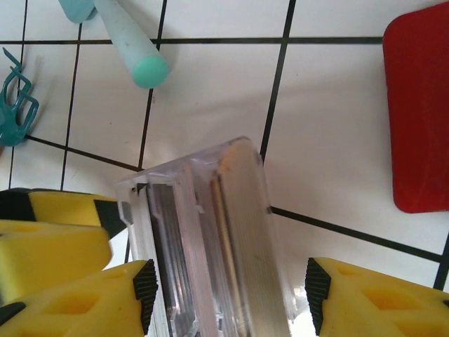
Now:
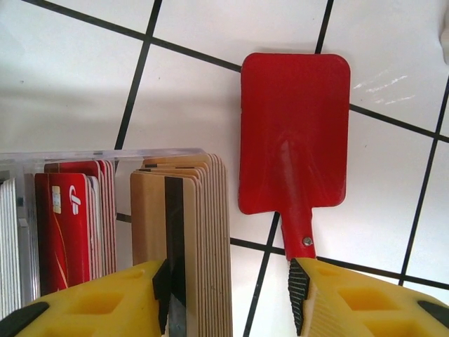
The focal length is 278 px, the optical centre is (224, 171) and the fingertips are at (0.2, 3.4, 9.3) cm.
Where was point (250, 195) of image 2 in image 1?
[409, 189]
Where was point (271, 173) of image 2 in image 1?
[440, 160]
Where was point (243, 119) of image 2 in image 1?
[390, 96]
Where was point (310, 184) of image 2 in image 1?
out of view
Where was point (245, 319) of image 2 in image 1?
out of view
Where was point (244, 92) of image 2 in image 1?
[388, 64]
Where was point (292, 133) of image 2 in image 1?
out of view
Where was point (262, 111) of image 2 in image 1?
[417, 82]
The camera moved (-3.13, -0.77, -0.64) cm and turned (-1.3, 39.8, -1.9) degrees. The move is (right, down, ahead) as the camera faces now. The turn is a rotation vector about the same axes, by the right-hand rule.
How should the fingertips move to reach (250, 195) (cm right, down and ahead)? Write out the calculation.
Same point in image 1: (409, 189)
Lens distortion: small
Without the rotation = (409, 189) rotated by (1.3, -39.8, 1.9) degrees = (193, 182)
Shift in x = 193 - 250 = -57 px
Pixels from centre = 193 - 224 = -31 px
Depth = (focal length * move right - pixels from centre * move ahead) / shift = (278 * (-3.13) - (-31) * (-0.64)) / (-57) = (-870.14 - 19.84) / (-57) = -889.98 / (-57) = 15.6 cm
Right of the camera = (x - centre x) * depth / focal length = (250 - 224) * 15.6 / 278 = 1.5 cm
Down from the camera = (y - centre y) * depth / focal length = (195 - 171) * 15.6 / 278 = 1.3 cm
Offset = (right, down, depth) - fingertips = (1.5, 1.3, 15.6) - (0.2, 3.4, 9.3) = (1.3, -2.1, 6.3) cm
If I closed now, would that point be between the fingertips? no
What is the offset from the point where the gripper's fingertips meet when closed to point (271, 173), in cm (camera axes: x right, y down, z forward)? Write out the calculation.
Same point in image 1: (440, 160)
Lens distortion: small
Without the rotation = (440, 160) rotated by (1.3, -39.8, 1.9) degrees = (215, 159)
Shift in x = 215 - 271 = -56 px
Pixels from centre = 215 - 224 = -9 px
Depth = (focal length * move right - pixels from centre * move ahead) / shift = (278 * (-3.13) - (-9) * (-0.64)) / (-56) = (-870.14 - 5.76) / (-56) = -875.9 / (-56) = 15.6 cm
Right of the camera = (x - centre x) * depth / focal length = (271 - 224) * 15.6 / 278 = 2.6 cm
Down from the camera = (y - centre y) * depth / focal length = (173 - 171) * 15.6 / 278 = 0.1 cm
Offset = (right, down, depth) - fingertips = (2.6, 0.1, 15.6) - (0.2, 3.4, 9.3) = (2.4, -3.3, 6.3) cm
If I closed now, would that point be between the fingertips? no
